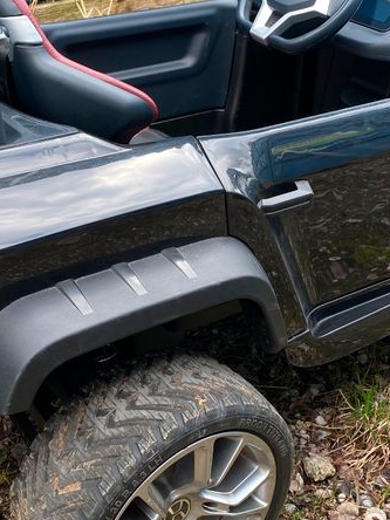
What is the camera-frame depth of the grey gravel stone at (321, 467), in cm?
271.2
